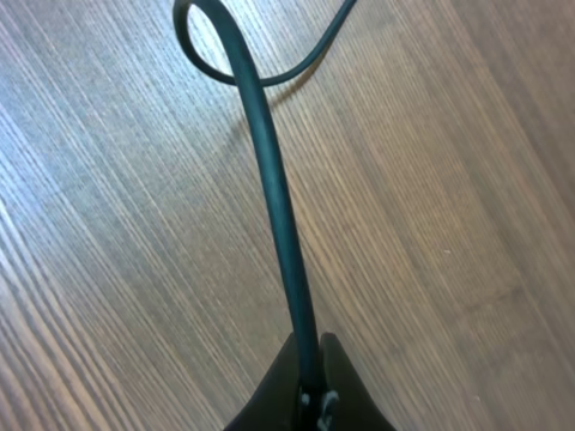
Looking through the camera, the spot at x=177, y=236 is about 20.6cm away.
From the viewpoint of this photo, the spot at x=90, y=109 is 20.3cm away.
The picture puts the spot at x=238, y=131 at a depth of 20.5cm.
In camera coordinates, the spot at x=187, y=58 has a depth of 20.0cm.
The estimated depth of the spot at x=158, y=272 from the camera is 20.7cm.
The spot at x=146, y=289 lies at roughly 20.7cm from the camera.
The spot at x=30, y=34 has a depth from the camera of 20.0cm.
